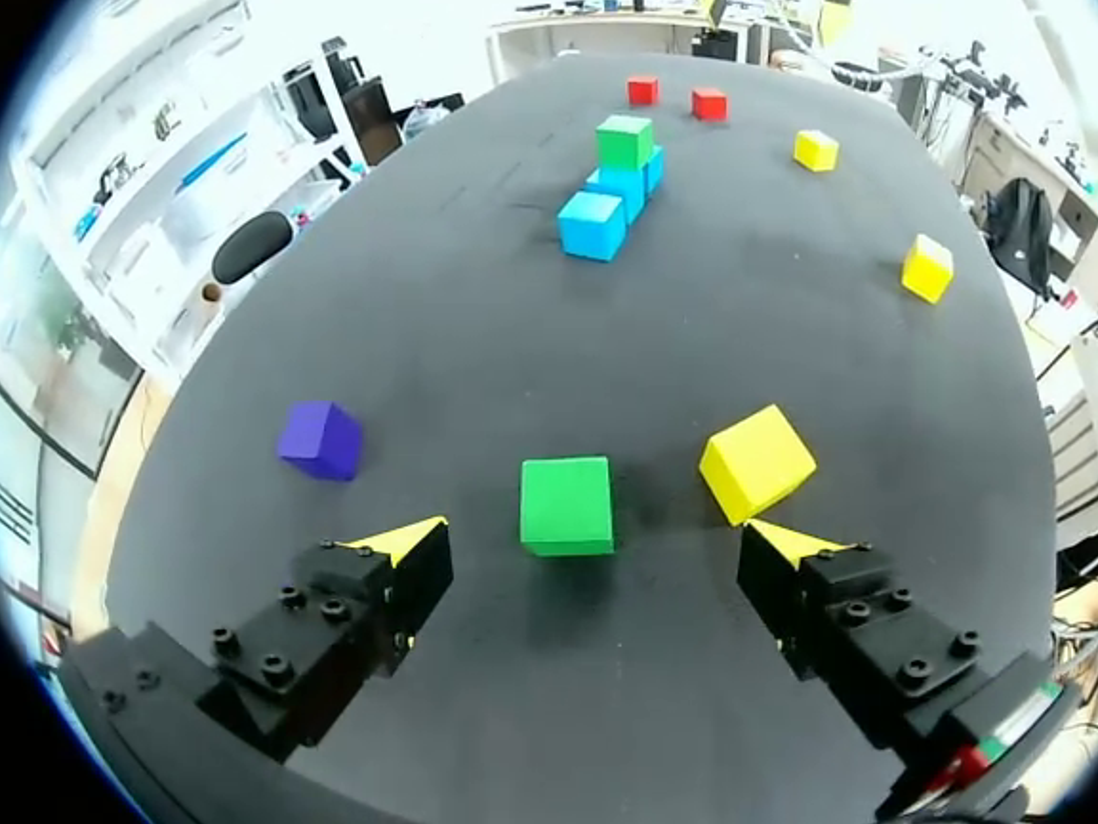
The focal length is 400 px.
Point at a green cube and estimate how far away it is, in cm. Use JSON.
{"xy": [565, 493], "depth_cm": 13.3}
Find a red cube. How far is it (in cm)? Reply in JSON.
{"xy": [710, 103], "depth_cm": 34.9}
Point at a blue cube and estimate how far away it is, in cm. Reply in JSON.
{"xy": [589, 218], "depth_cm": 21.7}
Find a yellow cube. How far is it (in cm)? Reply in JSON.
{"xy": [755, 460], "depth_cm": 13.0}
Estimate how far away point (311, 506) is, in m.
0.163
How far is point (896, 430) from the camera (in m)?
0.158
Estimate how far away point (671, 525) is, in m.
0.150
